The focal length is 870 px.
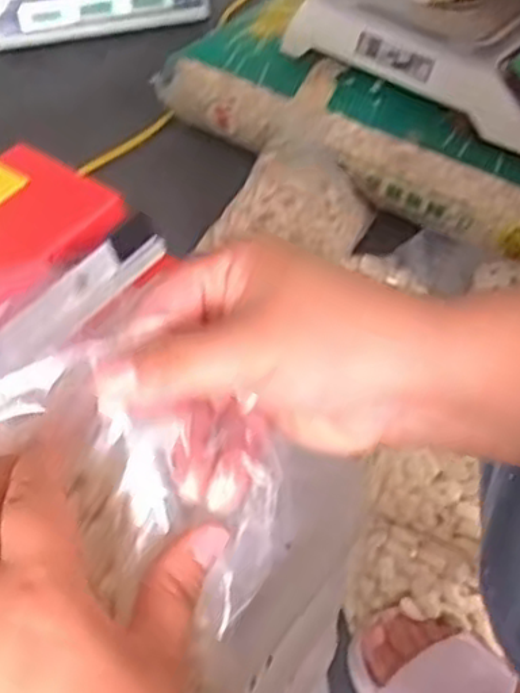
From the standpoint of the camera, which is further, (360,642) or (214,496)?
(360,642)

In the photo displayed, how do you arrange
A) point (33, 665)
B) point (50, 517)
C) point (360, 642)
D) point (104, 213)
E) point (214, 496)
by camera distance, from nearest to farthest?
point (33, 665), point (50, 517), point (214, 496), point (104, 213), point (360, 642)

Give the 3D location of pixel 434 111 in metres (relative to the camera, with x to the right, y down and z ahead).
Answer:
(0.197, -0.268, 1.018)

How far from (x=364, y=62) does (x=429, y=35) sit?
0.081 meters

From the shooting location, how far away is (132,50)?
135.4 centimetres

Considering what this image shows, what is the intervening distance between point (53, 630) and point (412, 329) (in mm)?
143

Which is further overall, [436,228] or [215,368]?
[436,228]

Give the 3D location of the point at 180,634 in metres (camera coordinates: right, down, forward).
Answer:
(-0.024, 0.088, 0.265)

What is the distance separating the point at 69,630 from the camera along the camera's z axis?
23.9 cm

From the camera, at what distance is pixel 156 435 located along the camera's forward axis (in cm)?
29.1

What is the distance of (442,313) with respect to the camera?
29.3cm

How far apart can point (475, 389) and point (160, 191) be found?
85.2cm

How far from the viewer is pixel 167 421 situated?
11.44 inches

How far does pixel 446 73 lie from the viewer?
3.140 ft

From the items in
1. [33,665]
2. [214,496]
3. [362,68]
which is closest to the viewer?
[33,665]

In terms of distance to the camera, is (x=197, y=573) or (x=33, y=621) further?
(x=197, y=573)

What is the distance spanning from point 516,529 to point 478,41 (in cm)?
68.8

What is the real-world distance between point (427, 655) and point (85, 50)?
1065mm

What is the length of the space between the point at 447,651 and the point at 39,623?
0.525 m

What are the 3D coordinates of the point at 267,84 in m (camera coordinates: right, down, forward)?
(0.008, -0.338, 1.131)

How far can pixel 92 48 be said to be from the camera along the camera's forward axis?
53.79 inches

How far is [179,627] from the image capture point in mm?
265

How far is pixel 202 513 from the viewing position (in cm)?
29.0
